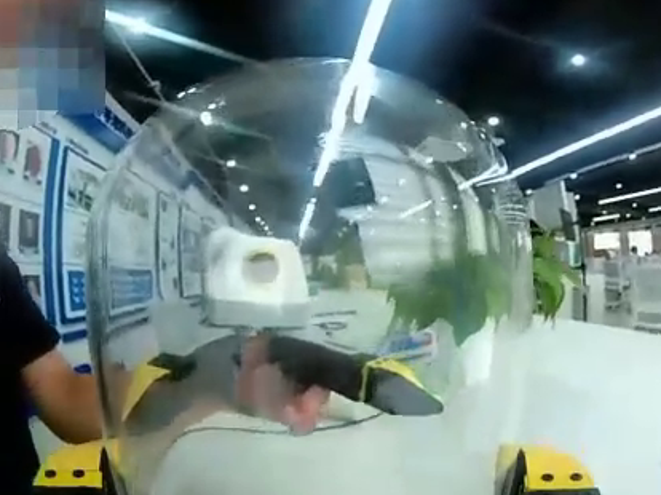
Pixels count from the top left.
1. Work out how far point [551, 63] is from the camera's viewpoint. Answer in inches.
The camera is 89 inches from point [551, 63].
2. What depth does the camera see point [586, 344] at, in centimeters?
It's about 67 centimeters away.
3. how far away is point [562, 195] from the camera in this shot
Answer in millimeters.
It's 3750 millimeters away.
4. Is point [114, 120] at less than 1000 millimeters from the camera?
No
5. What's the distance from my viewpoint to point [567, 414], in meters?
About 0.35 meters.
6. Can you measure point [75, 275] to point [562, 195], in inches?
It's about 206 inches.
